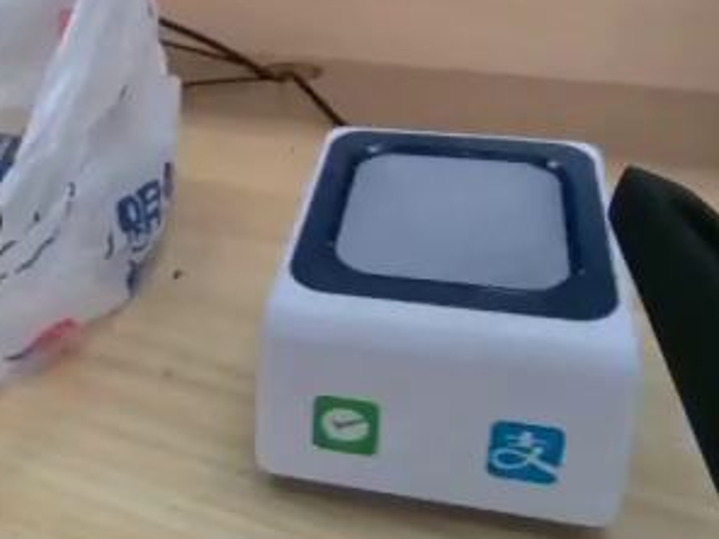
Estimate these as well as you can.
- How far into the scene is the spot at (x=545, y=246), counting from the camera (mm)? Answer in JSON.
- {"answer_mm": 230}
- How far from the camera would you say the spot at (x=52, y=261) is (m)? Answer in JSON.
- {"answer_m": 0.260}
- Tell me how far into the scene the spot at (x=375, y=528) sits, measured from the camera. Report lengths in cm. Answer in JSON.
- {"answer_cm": 22.1}
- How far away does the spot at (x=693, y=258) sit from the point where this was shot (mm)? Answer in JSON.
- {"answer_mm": 105}
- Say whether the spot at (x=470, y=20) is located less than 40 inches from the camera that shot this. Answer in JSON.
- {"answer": true}
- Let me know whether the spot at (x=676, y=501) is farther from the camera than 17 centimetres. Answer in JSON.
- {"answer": true}
